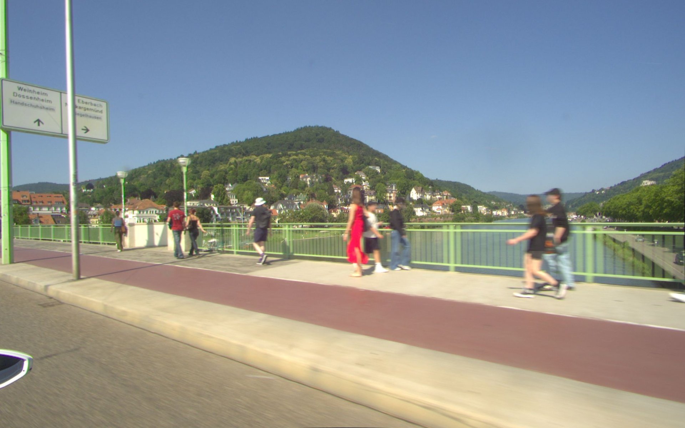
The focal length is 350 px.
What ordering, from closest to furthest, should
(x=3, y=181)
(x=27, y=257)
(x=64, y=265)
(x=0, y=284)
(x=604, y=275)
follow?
(x=604, y=275) < (x=0, y=284) < (x=64, y=265) < (x=3, y=181) < (x=27, y=257)

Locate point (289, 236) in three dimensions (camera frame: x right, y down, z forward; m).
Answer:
(-1.64, 0.46, 10.64)

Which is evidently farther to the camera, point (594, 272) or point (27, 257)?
point (27, 257)

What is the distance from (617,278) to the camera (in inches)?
240

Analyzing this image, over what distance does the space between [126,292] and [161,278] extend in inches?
55.2

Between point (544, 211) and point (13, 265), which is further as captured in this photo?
point (13, 265)

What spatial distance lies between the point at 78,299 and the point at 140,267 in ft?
10.6

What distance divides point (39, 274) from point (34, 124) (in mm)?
5941

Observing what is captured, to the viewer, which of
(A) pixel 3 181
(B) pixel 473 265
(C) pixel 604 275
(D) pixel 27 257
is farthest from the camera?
(D) pixel 27 257

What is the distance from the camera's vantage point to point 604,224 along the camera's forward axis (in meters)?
6.20

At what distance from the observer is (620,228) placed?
19.9ft

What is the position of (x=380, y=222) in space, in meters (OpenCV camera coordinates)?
(0.86, 0.03, 8.10)

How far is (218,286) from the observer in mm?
6845

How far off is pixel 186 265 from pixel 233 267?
5.27 feet

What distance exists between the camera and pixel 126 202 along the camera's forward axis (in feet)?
56.1

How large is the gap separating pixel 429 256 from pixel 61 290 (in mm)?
7703

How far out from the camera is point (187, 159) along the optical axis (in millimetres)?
13608

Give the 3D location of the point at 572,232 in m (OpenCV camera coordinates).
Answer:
(3.71, 0.18, 5.67)

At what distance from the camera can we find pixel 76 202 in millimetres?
8099

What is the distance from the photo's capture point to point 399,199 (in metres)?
8.05

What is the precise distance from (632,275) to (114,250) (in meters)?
16.8

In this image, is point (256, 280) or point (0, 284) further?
point (0, 284)

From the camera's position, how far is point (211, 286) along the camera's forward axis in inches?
270
